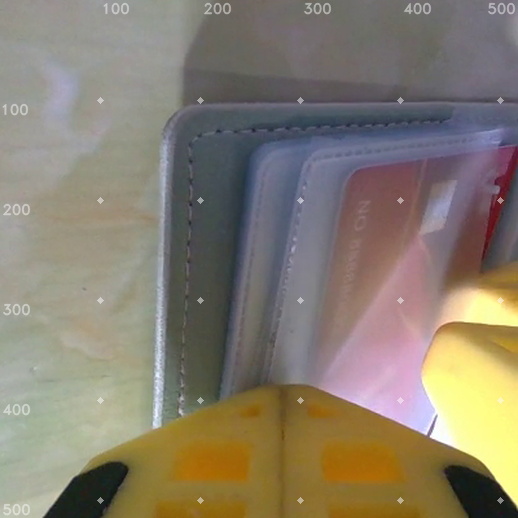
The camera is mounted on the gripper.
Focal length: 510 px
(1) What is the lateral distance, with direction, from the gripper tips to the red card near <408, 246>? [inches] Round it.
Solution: 1 inch to the right
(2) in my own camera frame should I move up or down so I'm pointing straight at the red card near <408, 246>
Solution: up
